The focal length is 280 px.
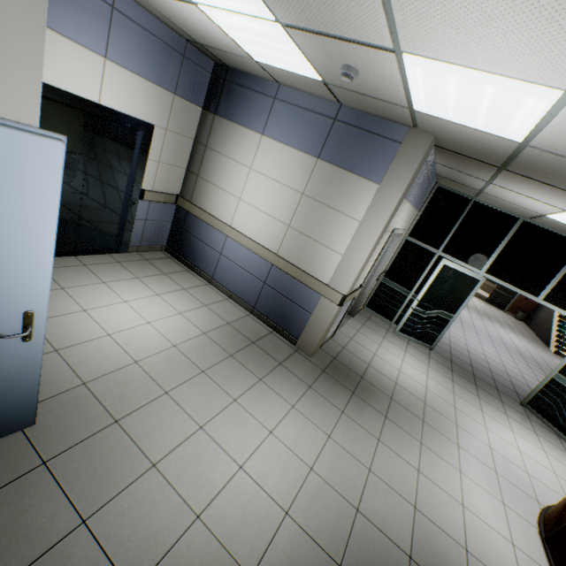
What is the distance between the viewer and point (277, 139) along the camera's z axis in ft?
13.5

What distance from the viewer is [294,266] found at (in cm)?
421

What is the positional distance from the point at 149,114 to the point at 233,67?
1.42m

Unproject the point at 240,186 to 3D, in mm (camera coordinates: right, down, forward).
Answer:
(-686, -1549, 4527)

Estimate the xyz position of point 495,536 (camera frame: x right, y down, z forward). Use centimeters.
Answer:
(215, 257, 287)

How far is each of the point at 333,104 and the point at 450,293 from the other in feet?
15.1

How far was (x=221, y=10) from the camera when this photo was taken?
2.48 metres

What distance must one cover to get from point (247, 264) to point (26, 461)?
3.36 meters

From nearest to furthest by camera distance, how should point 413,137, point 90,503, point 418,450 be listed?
point 90,503, point 413,137, point 418,450

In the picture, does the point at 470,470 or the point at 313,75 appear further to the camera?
the point at 470,470

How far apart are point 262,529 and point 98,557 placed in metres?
1.05

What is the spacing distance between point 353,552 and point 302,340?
248 centimetres

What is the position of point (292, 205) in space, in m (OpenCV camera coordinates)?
(0.14, -1.13, 4.14)

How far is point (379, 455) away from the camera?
10.4 ft

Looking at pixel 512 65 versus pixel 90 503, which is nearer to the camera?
pixel 512 65

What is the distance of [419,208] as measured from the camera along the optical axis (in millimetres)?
6012

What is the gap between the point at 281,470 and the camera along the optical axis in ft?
8.44

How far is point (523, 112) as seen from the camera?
6.27ft

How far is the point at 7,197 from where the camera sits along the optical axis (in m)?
1.30

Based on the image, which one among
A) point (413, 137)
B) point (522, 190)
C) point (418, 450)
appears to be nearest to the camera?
point (413, 137)

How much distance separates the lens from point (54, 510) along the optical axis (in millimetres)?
1752

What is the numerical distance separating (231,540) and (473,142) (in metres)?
4.04

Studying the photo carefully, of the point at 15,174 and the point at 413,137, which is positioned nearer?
the point at 15,174
